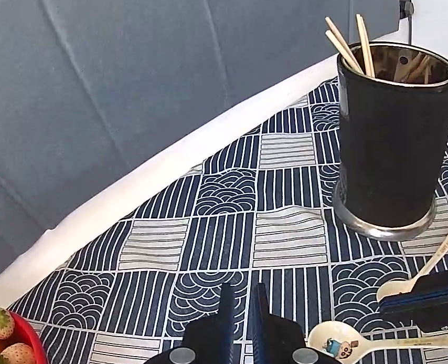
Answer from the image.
**Question:** Which is closer: the black utensil holder near (x=396, y=145), the blue patterned cloth near (x=189, y=250)?
**Answer:** The black utensil holder.

**Question:** Give the depth of pixel (x=247, y=234) relative to the camera. I need it in m.
**Answer:** 0.332 meters.

**Question:** At what distance from the camera does pixel (x=429, y=25) appear in m?
**Answer:** 0.699 meters.

